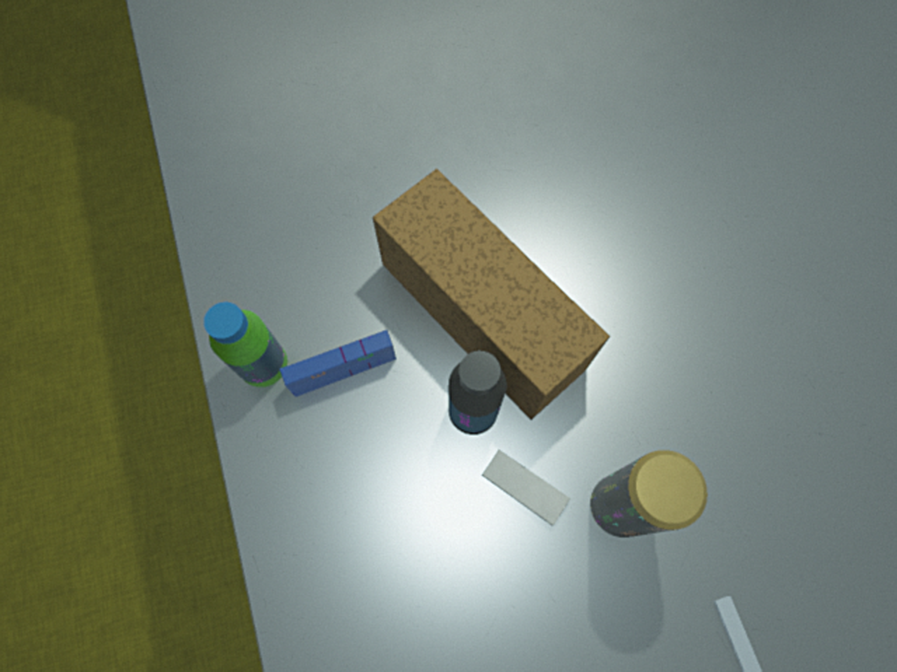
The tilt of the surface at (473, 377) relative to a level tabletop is 1 deg.
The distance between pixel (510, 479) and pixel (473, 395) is 11.7 centimetres.
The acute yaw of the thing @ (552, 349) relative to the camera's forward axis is 42 deg.
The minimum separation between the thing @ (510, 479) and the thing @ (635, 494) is 1.7 centimetres.
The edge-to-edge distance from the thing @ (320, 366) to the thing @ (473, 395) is 6.3 centimetres.
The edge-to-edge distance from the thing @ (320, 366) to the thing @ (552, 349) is 4.7 centimetres.
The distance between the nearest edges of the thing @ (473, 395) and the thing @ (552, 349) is 0.9 centimetres.
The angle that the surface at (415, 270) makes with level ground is 89 deg.
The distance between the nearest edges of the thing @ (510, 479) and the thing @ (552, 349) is 3.9 centimetres.
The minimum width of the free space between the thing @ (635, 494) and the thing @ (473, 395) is 10.2 centimetres.
